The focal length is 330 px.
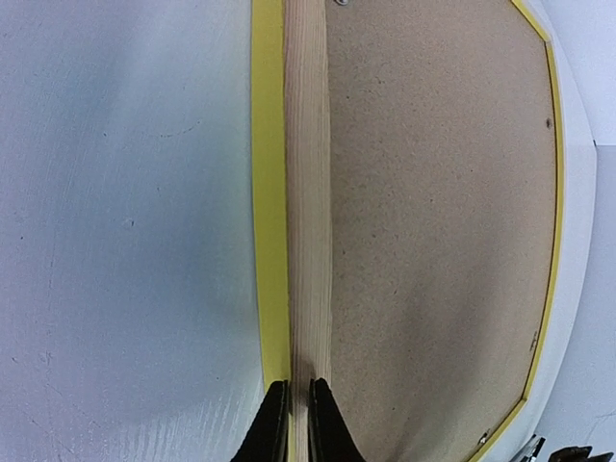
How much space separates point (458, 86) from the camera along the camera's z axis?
147 millimetres

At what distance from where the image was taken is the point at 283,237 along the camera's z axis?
96mm

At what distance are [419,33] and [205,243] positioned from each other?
5.13 inches

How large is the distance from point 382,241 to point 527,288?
204 millimetres

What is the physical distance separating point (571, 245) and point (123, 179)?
532mm

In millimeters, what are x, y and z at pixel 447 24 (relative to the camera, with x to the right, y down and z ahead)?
(79, -106, 139)

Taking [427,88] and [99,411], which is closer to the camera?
[99,411]

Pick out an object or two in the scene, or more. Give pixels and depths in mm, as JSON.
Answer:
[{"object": "wooden rail", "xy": [307, 192], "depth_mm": 101}]

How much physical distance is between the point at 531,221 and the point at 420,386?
6.55 inches

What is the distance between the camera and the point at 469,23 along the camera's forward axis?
0.498 ft

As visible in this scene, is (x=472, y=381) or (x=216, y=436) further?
(x=472, y=381)

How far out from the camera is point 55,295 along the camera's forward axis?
0.069 meters

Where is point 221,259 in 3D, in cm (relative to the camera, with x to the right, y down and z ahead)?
(-2.3, 1.0, 9.5)

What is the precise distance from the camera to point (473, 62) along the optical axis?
0.506 feet

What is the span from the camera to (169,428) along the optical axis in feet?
0.291

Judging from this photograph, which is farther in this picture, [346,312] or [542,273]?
[542,273]

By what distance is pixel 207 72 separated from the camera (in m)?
0.086

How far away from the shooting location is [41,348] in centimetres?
6.7
